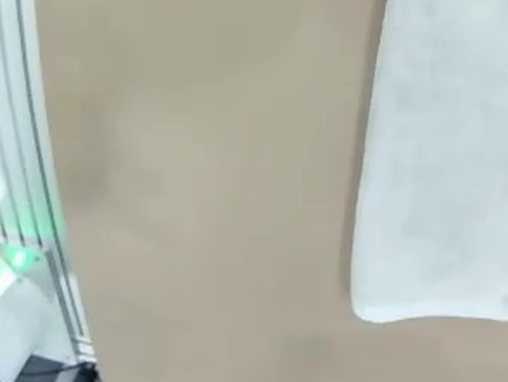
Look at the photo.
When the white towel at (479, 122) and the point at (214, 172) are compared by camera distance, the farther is the point at (214, 172).
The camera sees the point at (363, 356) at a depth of 65 centimeters.
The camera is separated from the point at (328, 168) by 52 centimeters.
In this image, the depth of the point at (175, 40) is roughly 48 centimeters.
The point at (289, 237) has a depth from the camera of 57 centimeters.
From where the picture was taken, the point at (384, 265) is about 56 centimeters away.
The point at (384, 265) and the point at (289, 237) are 9 centimeters apart.
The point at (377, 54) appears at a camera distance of 45 centimeters.
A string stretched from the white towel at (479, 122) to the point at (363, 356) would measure 30 centimeters.
